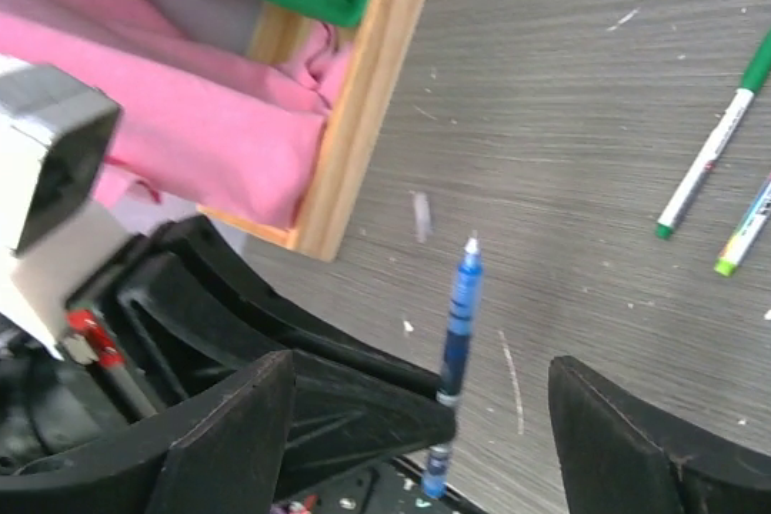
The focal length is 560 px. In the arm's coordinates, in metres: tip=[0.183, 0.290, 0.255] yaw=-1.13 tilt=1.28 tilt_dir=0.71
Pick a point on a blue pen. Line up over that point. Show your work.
Blue pen: at (469, 279)
Spot straight below the gripper: (697, 424)
Offset right in the picture ≈ -0.005 m
Offset up in the picture ≈ 0.033 m
Picture right, in the arm's axes = (cos(yaw), sin(yaw)) = (cos(-1.13), sin(-1.13)) = (0.427, -0.904)
Picture up, in the arm's axes = (-sin(yaw), cos(yaw)) = (0.904, 0.427)
Move = offset right × picture right + offset up × picture up = -0.005 × (0.427, -0.904) + 0.033 × (0.904, 0.427) = (0.028, 0.019) m
Target = tip + move = (0.183, 0.290) + (0.028, 0.019) = (0.211, 0.309) m
Distance to move = √(0.028² + 0.019²) = 0.034 m
Lined up before the move (within 0.02 m)? 0.034 ≥ 0.02, so no
